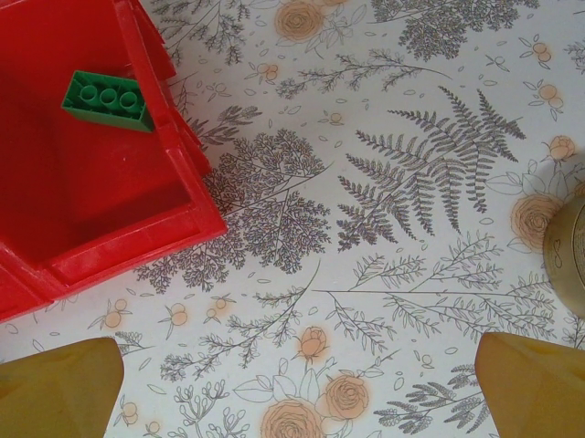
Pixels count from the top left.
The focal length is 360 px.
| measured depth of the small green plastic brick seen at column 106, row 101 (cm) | 26 |
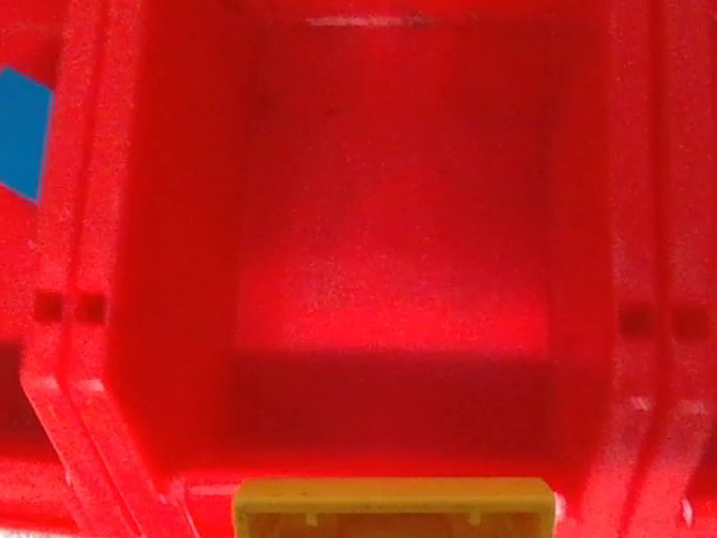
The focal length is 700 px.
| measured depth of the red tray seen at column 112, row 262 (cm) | 15 |
